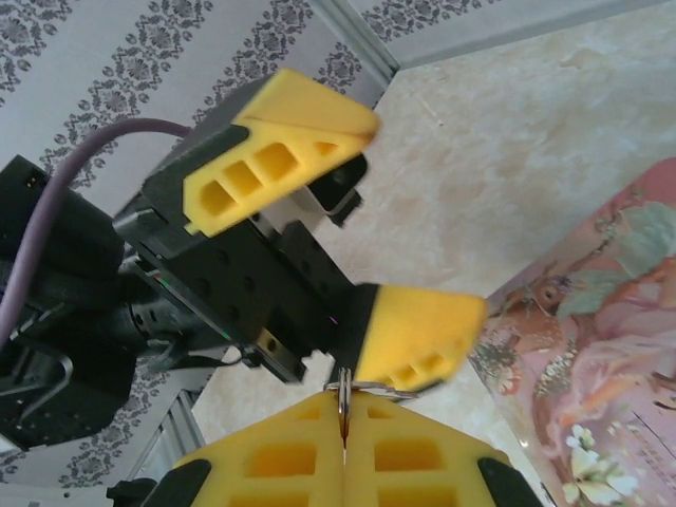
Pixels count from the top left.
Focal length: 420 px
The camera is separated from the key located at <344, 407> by 8.2 cm.
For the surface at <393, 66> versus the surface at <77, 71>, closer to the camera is the surface at <77, 71>.
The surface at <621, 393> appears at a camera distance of 21.0 cm.
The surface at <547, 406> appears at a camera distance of 23.1 cm.
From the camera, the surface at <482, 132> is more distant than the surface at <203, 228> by 38.6 cm.
